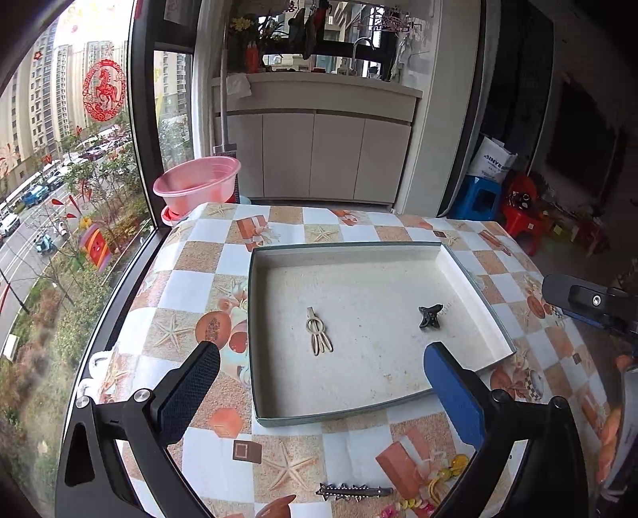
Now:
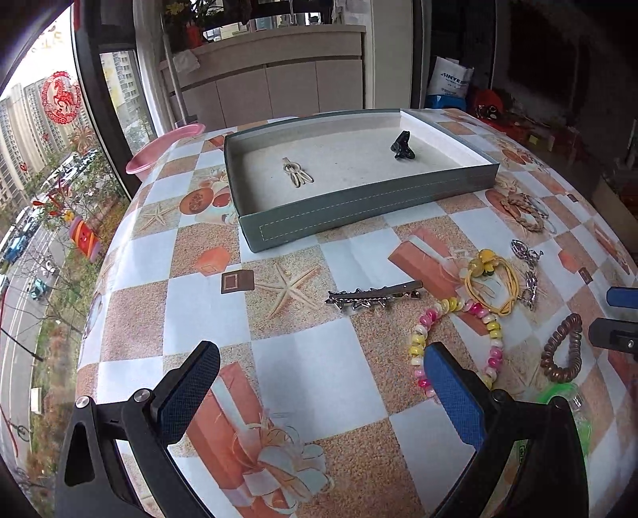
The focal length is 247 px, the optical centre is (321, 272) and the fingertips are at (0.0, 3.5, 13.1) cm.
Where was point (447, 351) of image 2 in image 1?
out of view
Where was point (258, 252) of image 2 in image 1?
[267, 427]
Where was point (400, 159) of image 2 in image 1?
[424, 328]
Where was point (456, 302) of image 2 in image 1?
[414, 502]
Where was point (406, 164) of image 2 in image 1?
[427, 335]
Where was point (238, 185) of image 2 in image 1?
[258, 342]
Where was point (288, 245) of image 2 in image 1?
[295, 427]
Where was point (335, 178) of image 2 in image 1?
[354, 352]
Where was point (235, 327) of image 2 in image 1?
[243, 489]
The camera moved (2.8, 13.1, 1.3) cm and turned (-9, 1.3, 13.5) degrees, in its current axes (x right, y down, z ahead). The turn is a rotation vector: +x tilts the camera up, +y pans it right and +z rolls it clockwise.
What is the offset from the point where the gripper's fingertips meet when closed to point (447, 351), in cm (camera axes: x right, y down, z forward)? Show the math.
Same point in image 1: out of view, so can't triangulate
Estimated depth ≈ 9.5 cm
Right of the camera ≈ 5.5 cm
Down from the camera ≈ 3.5 cm
Offset = (right, down, depth) - fingertips = (5.5, 3.5, 9.5) - (0.0, 3.5, 13.1) = (5.5, 0.0, -3.6) cm
Would closing now pinch that exact spot? no
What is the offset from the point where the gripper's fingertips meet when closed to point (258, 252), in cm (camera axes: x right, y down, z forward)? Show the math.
Same point in image 1: (267, 427)
Lens distortion: too large to triangulate
Estimated depth ≈ 18.9 cm
Right of the camera ≈ -5.0 cm
Down from the camera ≈ -1.6 cm
Offset = (right, down, depth) - fingertips = (-5.0, -1.6, 18.9) - (0.0, 3.5, 13.1) = (-5.0, -5.1, 5.8) cm
Would closing now pinch that exact spot? no
